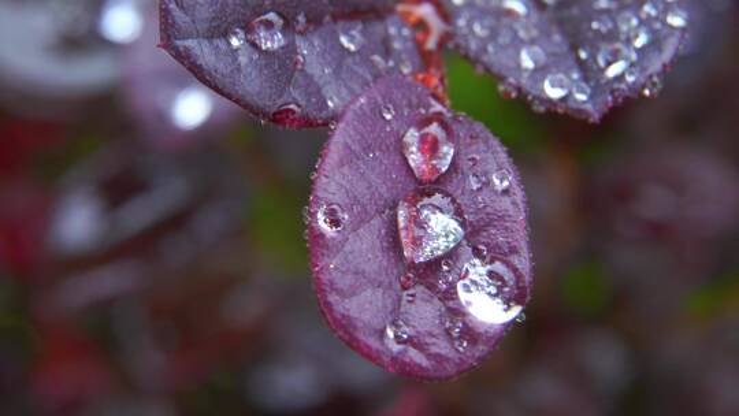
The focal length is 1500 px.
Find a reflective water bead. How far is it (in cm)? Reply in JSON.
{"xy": [429, 225], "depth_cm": 11.6}
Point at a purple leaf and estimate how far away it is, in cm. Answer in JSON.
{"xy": [371, 249], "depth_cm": 11.4}
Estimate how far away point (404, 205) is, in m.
0.117
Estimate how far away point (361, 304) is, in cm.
11.1
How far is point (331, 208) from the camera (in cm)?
11.2
